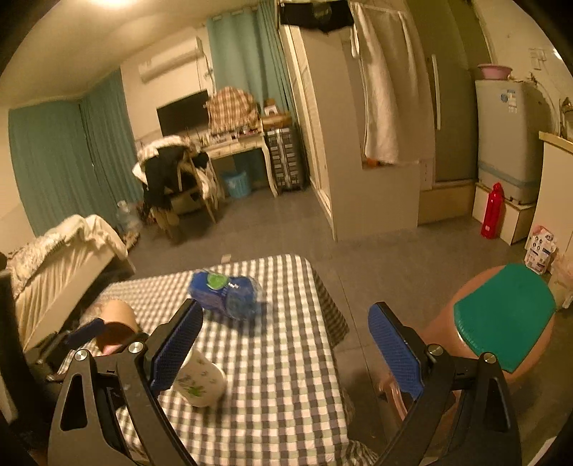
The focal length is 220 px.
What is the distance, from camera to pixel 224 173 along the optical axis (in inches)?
103.85

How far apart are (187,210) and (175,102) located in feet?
4.739

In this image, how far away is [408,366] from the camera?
6.6 centimetres

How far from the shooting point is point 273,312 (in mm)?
343

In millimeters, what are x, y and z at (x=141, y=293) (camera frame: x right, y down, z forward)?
(-349, 126, 441)

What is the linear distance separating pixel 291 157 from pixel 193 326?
2304 mm

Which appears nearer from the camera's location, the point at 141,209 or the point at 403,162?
the point at 403,162

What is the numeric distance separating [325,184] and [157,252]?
1617 mm

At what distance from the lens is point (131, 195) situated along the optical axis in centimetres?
281.8

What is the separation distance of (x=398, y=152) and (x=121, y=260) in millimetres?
2174

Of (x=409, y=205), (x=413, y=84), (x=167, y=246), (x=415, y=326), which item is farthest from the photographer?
(x=167, y=246)

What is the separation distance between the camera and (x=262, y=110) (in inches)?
89.82

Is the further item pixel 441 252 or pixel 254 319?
pixel 441 252

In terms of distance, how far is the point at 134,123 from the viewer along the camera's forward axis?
2277 millimetres

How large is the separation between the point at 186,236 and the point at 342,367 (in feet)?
5.869

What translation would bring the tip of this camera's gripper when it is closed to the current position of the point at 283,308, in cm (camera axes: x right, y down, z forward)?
(-0.6, 7.2, 21.8)

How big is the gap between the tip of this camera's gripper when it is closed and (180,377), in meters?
0.169

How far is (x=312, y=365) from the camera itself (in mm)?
248

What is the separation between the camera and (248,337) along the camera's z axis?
12.07 inches

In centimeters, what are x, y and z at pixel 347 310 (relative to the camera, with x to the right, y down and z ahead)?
(27.7, 31.6, 94.2)

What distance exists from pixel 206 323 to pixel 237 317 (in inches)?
2.92

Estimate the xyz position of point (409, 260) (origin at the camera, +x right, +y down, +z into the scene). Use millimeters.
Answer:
(703, 113, 1114)

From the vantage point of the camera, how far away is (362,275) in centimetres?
111.2

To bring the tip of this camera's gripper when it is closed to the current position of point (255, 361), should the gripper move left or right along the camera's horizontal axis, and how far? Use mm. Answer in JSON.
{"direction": "left", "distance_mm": 43}

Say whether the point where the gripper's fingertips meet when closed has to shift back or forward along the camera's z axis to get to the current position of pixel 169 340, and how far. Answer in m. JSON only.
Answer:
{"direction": "back", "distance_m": 0.055}

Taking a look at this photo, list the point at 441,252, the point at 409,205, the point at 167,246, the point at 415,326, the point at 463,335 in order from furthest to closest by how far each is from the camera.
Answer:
the point at 167,246, the point at 409,205, the point at 441,252, the point at 415,326, the point at 463,335

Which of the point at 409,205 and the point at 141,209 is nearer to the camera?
the point at 409,205
